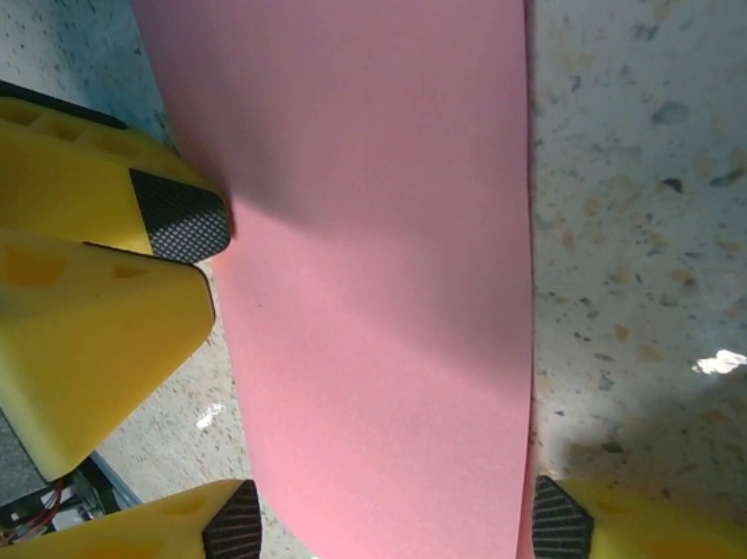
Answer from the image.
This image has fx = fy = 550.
The pink sheet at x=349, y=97 — how far ahead of the fingertips along the approach axis (millimetres)? Leave out the unit. Answer: 31
Lining up with the pink sheet — what's the left/right and up/down move for the gripper (millimetres)? Leave out the unit. Use signs: + is right and up. Answer: (-8, +63)
